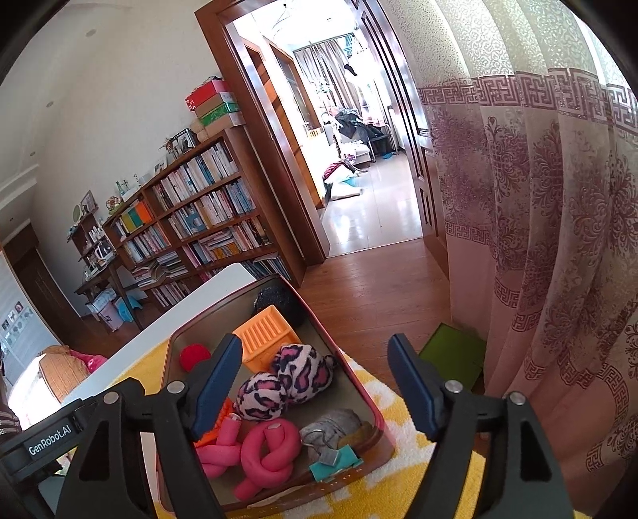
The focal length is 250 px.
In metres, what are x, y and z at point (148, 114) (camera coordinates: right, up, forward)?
(-1.230, 1.176, 1.228)

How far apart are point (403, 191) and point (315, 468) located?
273.8cm

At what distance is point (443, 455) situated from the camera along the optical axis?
43 millimetres

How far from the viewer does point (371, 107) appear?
11.058ft

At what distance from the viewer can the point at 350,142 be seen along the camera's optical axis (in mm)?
3678

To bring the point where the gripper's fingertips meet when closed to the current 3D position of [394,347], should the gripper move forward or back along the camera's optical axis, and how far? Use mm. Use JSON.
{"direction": "back", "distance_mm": 30}

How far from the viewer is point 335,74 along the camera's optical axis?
3.52 metres

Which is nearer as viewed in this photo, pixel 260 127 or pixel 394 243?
pixel 260 127

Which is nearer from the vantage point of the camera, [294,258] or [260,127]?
[260,127]

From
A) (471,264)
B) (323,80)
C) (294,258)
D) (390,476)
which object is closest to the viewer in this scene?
(390,476)

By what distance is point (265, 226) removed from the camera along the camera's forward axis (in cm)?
146.9

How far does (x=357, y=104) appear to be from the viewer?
360.5cm

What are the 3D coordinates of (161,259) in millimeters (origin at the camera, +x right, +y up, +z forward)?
(-1282, 107, 1775)

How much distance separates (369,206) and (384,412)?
2.45 meters

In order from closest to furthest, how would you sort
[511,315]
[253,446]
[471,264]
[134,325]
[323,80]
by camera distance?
[253,446] → [511,315] → [471,264] → [134,325] → [323,80]

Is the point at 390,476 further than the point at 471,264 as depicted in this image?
No

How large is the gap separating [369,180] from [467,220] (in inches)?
109.78

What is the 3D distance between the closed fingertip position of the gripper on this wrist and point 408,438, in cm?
11.0

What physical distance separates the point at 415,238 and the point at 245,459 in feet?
5.72

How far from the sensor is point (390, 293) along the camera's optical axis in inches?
51.37

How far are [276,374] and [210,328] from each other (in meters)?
0.17

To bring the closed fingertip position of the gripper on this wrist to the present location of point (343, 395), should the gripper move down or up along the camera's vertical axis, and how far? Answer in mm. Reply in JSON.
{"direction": "down", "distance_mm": 71}

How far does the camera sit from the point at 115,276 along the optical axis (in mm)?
1754

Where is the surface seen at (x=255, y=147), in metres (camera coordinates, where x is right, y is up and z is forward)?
(-0.356, 0.771, 1.340)

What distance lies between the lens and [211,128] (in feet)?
3.79

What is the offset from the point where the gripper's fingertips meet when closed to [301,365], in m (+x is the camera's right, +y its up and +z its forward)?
(-0.010, -0.036, 0.052)

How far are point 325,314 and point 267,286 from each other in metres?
1.09
